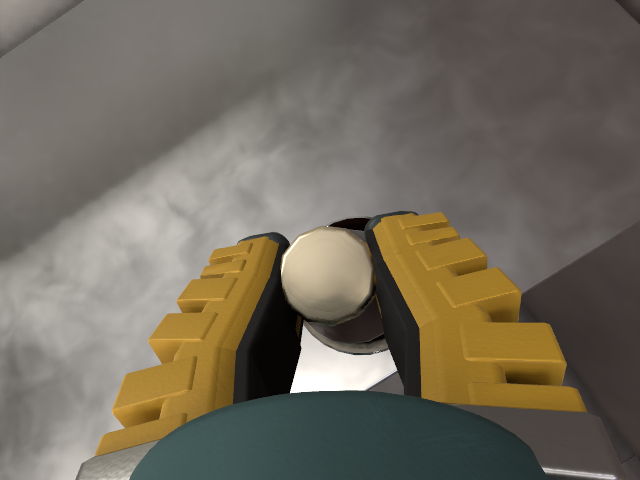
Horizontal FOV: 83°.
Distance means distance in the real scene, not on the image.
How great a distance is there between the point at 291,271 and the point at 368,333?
0.258 feet

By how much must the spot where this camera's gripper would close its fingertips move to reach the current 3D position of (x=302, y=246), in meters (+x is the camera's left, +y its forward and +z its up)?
(0.009, -0.013, 0.012)

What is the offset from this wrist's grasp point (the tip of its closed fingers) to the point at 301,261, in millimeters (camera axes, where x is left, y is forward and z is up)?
(10, -13, 8)

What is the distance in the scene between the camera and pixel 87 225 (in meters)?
0.456

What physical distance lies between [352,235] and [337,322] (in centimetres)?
2.5

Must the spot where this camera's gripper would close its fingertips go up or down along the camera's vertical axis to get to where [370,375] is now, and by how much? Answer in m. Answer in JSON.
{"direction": "down", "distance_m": 0.127}

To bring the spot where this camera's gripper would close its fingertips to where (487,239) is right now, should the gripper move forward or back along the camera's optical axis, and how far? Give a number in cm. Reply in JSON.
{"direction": "forward", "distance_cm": 26.5}

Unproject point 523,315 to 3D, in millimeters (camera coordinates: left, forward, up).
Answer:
(-686, 1225, -255)

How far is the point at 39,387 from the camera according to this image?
16.88 inches

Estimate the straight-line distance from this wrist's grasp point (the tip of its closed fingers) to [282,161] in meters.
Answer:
0.336

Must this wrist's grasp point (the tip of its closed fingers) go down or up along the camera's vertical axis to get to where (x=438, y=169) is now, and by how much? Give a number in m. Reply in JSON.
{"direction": "up", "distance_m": 0.092}

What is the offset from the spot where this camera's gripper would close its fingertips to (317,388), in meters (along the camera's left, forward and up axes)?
(0.007, 0.265, -0.143)

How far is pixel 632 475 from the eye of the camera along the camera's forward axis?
110.6 cm

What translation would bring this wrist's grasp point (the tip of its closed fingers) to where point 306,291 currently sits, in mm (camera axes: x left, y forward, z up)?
(8, -15, -1)

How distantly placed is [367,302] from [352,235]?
0.019m

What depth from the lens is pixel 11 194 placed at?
1.578ft

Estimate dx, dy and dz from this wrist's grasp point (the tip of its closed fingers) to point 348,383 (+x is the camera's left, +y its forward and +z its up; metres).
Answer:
(-0.025, 0.261, -0.136)

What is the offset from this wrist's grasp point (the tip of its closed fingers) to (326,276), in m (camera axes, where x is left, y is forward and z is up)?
(0.003, -0.015, 0.003)

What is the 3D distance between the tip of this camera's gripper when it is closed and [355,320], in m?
0.042

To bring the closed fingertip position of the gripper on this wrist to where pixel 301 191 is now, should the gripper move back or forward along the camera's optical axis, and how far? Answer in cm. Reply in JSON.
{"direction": "forward", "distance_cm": 30.5}
